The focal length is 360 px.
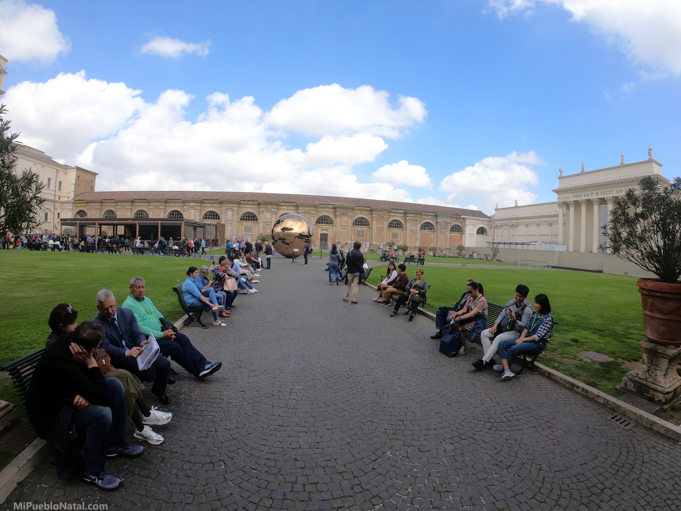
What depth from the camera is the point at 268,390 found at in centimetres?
450

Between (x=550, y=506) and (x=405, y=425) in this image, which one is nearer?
(x=550, y=506)

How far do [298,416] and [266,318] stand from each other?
5020 millimetres

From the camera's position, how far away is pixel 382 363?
18.6ft

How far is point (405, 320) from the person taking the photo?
29.9 feet

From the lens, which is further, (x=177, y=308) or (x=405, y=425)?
(x=177, y=308)

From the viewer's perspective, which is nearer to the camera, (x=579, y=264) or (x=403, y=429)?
(x=403, y=429)

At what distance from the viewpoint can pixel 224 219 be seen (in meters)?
58.5

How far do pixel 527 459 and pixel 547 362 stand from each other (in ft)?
10.4

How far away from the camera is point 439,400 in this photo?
443 centimetres

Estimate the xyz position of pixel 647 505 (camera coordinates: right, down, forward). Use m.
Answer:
(2.38, 1.94, 2.76)

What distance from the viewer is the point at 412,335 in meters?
7.58

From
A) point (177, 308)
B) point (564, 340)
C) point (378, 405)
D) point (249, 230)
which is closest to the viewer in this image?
point (378, 405)

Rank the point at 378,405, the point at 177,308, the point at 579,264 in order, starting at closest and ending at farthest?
the point at 378,405, the point at 177,308, the point at 579,264

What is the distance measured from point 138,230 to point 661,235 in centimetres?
4400

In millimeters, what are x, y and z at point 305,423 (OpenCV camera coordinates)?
(-370, 1762, 3729)

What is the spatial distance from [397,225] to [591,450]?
2512 inches

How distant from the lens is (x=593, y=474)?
311 centimetres

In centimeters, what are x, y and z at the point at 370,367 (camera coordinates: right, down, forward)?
(47, 172, 547)

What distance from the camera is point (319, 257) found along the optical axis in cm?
3700

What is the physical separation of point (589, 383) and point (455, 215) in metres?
67.5

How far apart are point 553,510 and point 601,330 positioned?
7.31 meters

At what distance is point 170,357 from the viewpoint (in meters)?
5.31
